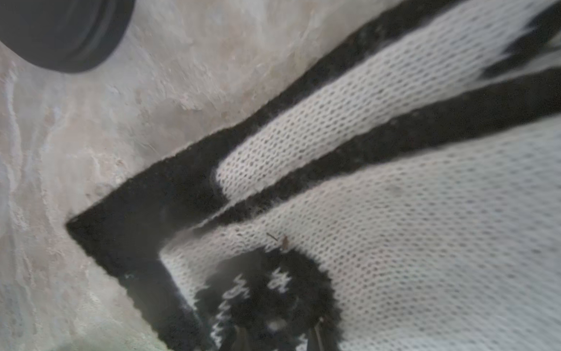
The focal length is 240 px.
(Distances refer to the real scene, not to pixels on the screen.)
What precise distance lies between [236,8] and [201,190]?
87 millimetres

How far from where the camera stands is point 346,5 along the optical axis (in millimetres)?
113

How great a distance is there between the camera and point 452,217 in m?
0.09

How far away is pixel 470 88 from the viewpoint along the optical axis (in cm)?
9.1

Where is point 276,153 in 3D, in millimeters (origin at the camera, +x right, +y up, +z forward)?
(-2, 9, 114)

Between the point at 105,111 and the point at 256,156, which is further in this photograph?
the point at 105,111

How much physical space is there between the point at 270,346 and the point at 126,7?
0.18 metres

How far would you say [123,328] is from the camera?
0.20m

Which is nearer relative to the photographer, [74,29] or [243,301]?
[243,301]

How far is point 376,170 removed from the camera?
10.1cm

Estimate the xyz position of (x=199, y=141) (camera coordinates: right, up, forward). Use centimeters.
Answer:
(-4.7, 1.8, 14.3)

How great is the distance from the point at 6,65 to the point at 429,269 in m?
0.29

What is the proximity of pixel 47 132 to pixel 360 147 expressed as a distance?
0.719 ft

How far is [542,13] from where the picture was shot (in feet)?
0.27

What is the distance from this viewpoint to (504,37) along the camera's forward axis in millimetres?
86

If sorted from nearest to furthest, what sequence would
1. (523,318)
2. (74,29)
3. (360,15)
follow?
(523,318) → (360,15) → (74,29)

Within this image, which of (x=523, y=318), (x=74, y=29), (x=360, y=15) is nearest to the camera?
(x=523, y=318)

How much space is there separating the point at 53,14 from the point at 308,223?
18.3 cm

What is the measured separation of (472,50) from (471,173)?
40 millimetres

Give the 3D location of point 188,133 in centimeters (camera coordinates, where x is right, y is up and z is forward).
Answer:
(-5.4, 2.3, 14.6)

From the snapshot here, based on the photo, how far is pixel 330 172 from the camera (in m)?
0.11

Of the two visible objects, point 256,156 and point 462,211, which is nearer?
point 462,211

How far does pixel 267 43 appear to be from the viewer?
125 millimetres
